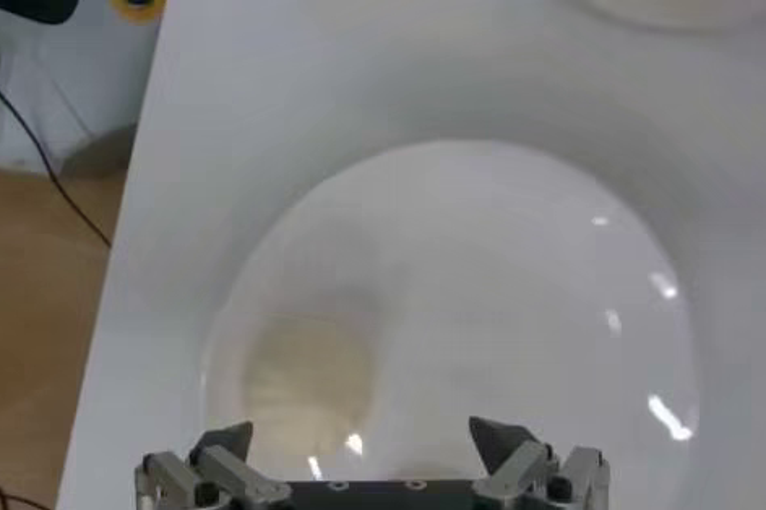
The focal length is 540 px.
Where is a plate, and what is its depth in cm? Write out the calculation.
Position in the image: (499, 276)
Edge pixels: (239, 279), (693, 374)
Size in pixels = √((693 - 239)² + (374 - 279)²) = 464 px
Real size ≈ 29.4 cm
Depth = focal length · real size / size in pixels = 540 · 29.4 / 464 = 34.2 cm
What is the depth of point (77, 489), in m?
0.322
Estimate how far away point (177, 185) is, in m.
0.314
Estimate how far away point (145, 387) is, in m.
0.322
